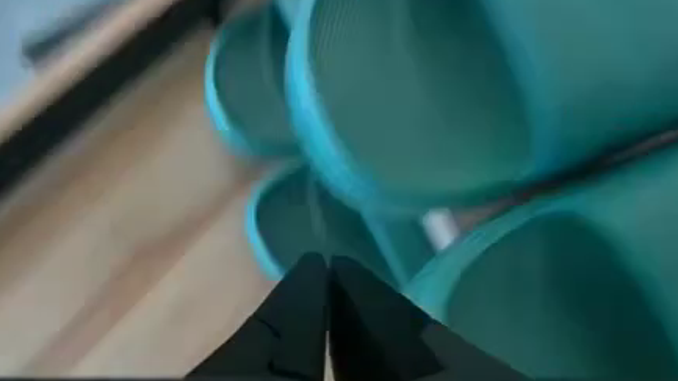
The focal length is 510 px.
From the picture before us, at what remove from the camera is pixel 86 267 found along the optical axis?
26.2 cm

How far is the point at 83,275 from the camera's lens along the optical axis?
260mm

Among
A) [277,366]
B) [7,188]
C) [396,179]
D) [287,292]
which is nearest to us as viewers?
[277,366]

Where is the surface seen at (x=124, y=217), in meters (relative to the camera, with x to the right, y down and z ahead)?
(-0.121, 0.015, 0.274)

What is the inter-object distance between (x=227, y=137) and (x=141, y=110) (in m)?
0.061

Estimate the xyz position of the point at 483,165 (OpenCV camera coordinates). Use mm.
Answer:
(42, -7, 154)

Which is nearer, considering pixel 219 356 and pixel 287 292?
pixel 219 356

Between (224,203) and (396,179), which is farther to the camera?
(224,203)

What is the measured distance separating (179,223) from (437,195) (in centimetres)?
18.0

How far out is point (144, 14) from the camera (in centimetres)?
29.6

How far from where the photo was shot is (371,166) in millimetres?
147

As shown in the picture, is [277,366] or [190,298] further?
[190,298]

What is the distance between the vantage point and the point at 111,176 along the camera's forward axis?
0.278 m

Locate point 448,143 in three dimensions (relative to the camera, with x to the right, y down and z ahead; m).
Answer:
(0.032, -0.014, 0.154)

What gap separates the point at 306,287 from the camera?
0.086 metres

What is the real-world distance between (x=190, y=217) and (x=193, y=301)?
48 millimetres

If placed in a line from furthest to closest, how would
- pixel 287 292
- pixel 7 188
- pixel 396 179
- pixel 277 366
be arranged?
pixel 7 188, pixel 396 179, pixel 287 292, pixel 277 366

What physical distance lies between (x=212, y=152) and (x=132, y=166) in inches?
1.85

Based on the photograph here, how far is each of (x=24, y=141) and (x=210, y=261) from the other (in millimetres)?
121

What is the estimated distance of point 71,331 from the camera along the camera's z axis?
0.252m

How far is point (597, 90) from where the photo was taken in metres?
0.153

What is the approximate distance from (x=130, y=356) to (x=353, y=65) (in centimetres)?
19.9

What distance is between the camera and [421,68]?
0.158 m
